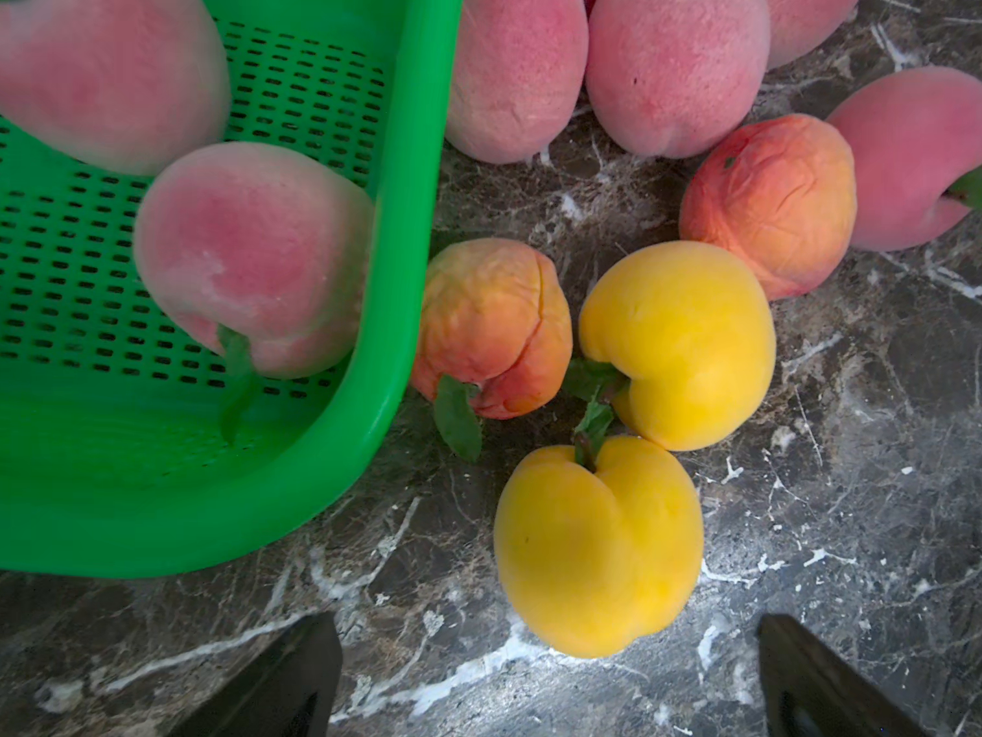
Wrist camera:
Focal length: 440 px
**What's the yellow peach's width?
a: 0.04 m
b: 0.08 m**
b

**Which of the basket or the yellow peach is the shorter distance from the camera?
a: the basket
b: the yellow peach**
a

